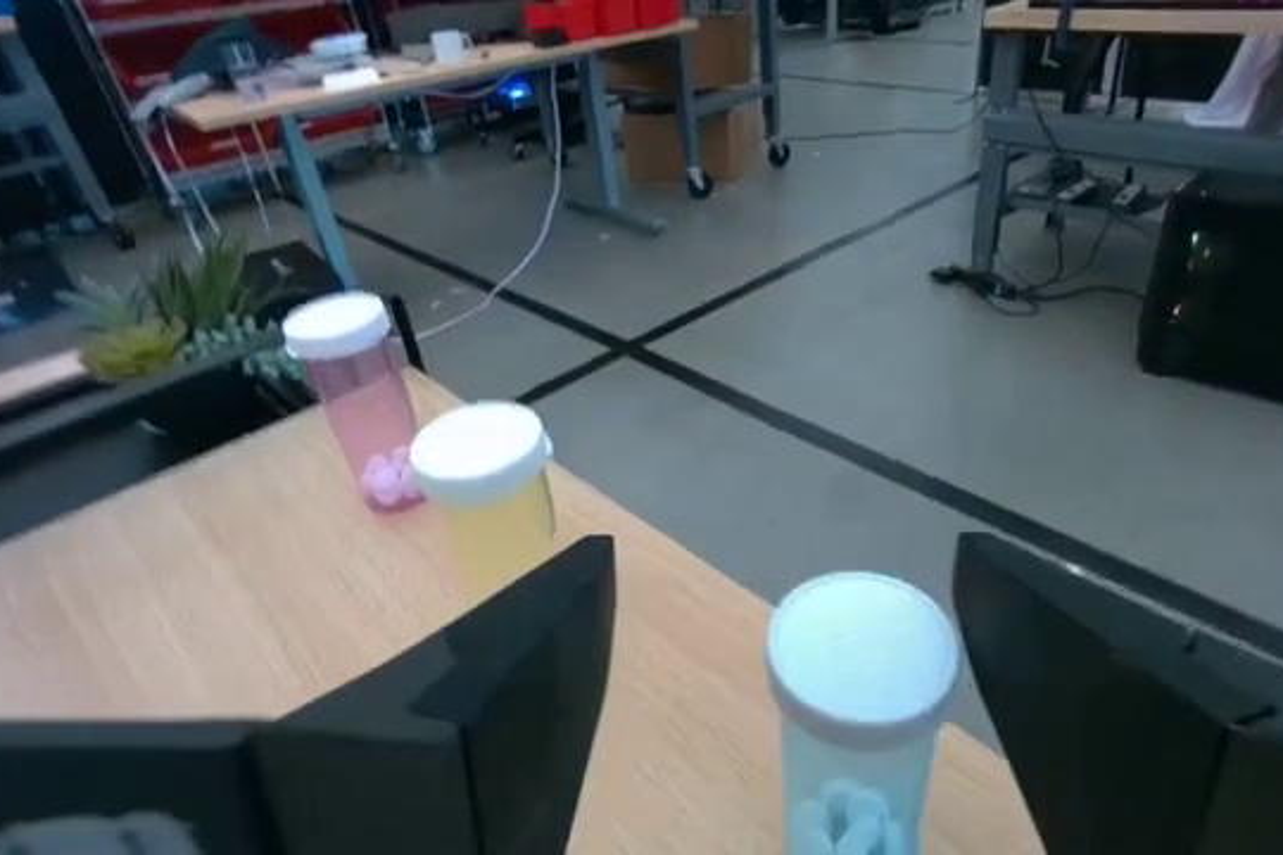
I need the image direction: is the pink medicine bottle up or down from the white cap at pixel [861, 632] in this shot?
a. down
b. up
b
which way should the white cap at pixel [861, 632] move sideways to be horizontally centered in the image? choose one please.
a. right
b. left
b
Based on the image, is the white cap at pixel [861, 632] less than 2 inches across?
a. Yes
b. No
a
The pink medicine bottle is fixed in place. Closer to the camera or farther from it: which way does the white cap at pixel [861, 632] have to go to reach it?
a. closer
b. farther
b
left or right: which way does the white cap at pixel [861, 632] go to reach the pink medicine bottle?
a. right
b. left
b
